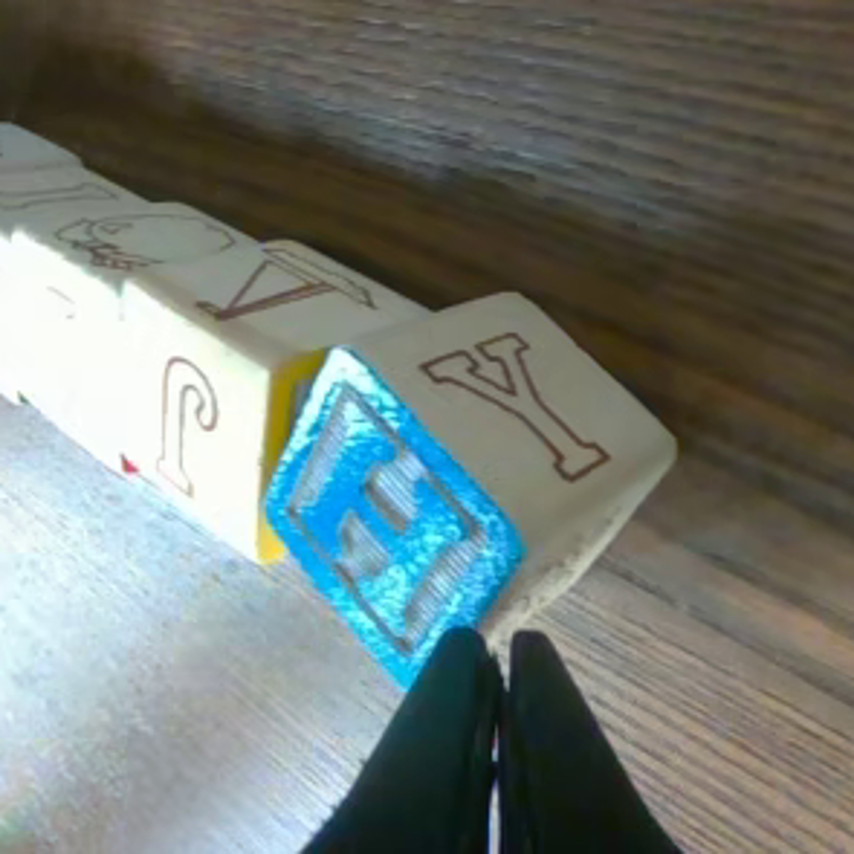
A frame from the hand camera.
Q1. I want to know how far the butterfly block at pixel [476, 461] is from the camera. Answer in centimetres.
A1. Close to 9.3 centimetres.

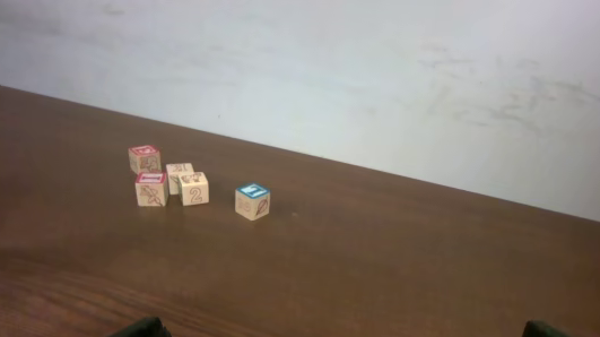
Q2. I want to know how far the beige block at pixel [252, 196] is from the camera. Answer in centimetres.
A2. Close to 43.4 centimetres.

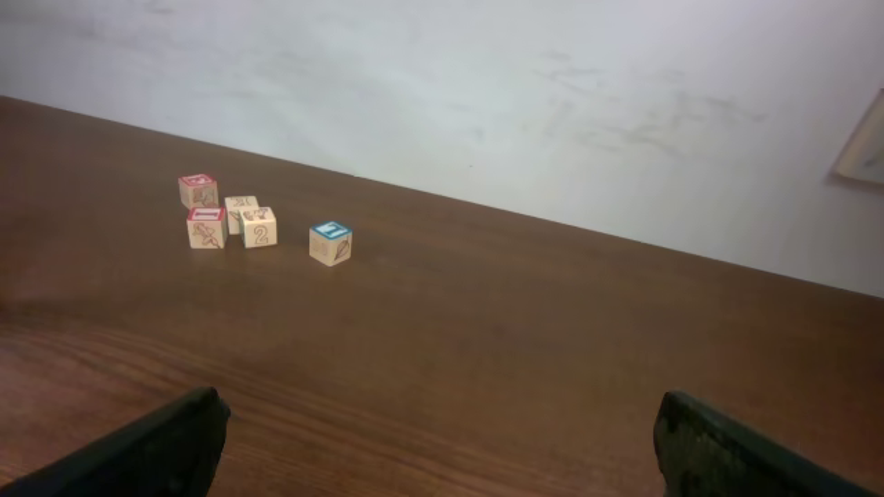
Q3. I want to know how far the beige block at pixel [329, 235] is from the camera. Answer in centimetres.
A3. Close to 43.5 centimetres.

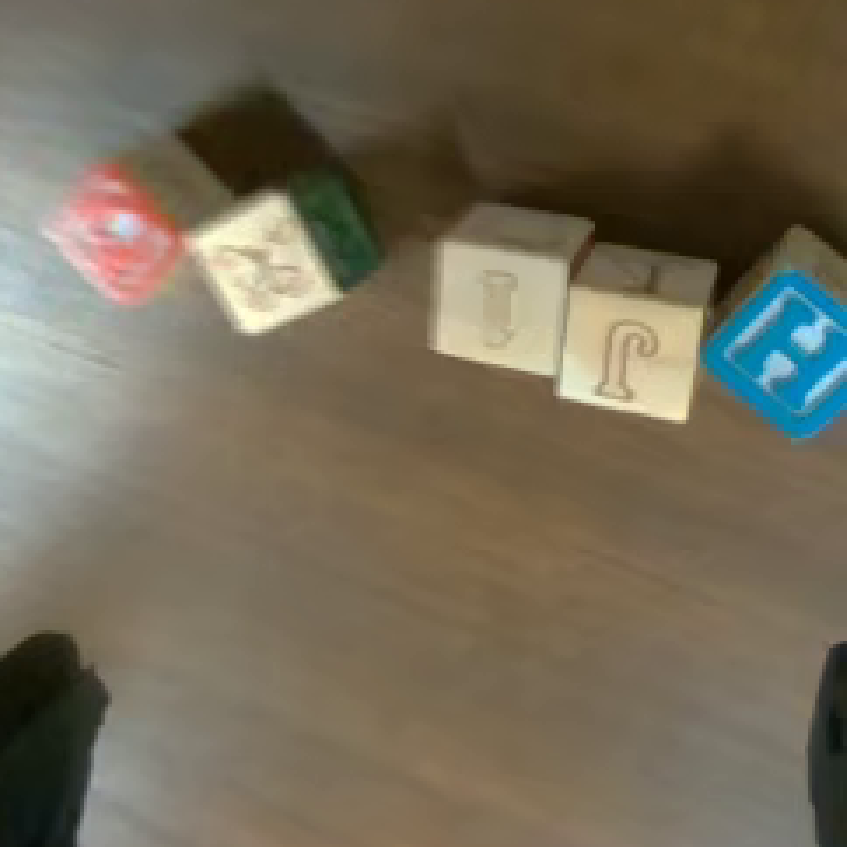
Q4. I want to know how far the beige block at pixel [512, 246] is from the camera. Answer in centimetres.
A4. Close to 25.4 centimetres.

